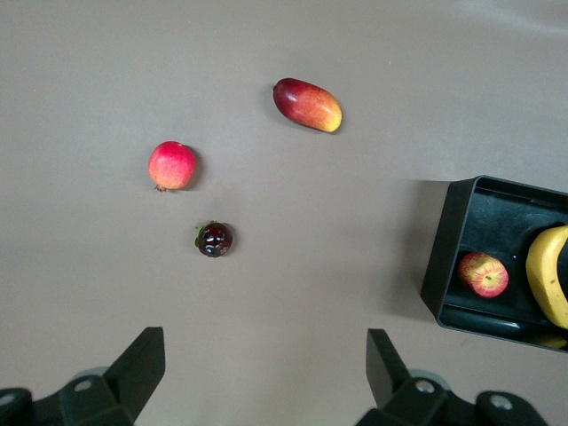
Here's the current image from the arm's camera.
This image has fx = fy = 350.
Measured point to point, the oblong red-yellow fruit located at (x=303, y=102) and the small apple located at (x=482, y=272) are 15.9 inches apart.
From the image, the width of the oblong red-yellow fruit located at (x=303, y=102) is estimated at 2.4 inches.
The depth of the small apple located at (x=482, y=272) is 22.1 inches.
